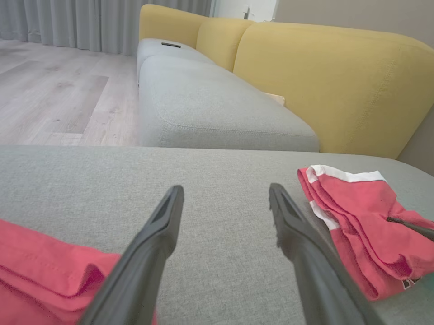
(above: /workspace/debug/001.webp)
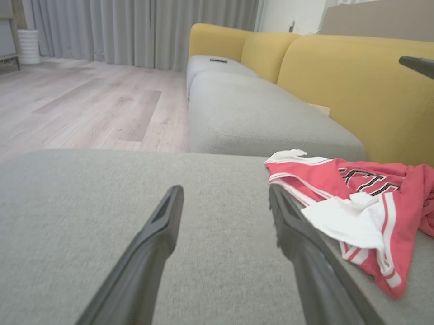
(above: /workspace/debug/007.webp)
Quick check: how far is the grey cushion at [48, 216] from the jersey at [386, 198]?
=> roughly 419 mm
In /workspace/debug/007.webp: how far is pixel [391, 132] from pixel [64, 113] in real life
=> roughly 1759 mm
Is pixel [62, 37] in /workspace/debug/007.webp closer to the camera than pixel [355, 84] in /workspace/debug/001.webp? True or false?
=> false
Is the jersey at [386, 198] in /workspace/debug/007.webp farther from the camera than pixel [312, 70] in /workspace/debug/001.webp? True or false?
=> false
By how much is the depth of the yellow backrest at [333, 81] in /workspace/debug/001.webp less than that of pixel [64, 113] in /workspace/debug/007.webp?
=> 712 mm
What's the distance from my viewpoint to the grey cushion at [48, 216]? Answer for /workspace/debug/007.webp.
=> roughly 244 mm
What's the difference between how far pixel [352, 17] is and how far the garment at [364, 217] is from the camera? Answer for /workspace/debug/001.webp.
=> roughly 829 mm
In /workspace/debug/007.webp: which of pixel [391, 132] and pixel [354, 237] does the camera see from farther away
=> pixel [391, 132]
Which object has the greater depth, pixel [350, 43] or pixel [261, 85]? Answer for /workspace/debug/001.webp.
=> pixel [261, 85]
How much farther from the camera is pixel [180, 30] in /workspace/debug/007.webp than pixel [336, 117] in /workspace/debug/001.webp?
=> 2543 mm
